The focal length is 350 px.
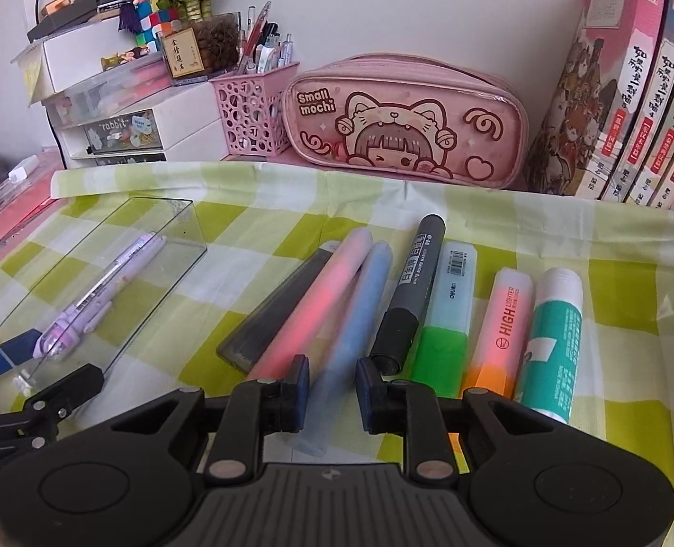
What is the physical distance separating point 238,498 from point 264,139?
1.252 ft

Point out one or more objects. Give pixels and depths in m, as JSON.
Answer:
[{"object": "grey flat case", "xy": [276, 304], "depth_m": 0.198}, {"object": "pink pen holder", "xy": [252, 111], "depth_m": 0.351}, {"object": "blue highlighter", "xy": [355, 319], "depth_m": 0.173}, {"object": "glue stick", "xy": [551, 342], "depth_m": 0.141}, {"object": "green highlighter", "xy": [448, 313], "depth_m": 0.177}, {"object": "pink highlighter", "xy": [322, 299], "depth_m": 0.181}]

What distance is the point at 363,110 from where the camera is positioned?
285 millimetres

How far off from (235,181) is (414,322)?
0.713 ft

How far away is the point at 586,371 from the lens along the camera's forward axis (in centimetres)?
15.3

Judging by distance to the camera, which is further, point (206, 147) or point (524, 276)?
point (206, 147)

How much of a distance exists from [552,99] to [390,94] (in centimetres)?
17.7

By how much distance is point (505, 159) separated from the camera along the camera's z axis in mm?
270

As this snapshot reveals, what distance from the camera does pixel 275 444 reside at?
13.0 cm

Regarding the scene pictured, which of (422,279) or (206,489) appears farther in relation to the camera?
(422,279)

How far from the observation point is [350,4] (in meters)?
0.295

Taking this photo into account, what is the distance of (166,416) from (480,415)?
0.249 feet

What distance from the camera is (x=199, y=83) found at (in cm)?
34.3

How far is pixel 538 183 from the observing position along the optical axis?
0.273 meters

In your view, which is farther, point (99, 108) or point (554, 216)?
point (99, 108)

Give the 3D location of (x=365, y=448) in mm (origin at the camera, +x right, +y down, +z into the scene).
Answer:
(12, 75, 138)

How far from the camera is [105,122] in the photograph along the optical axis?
1.023 ft

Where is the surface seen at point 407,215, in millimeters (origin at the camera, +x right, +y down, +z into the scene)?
(54, -45, 268)
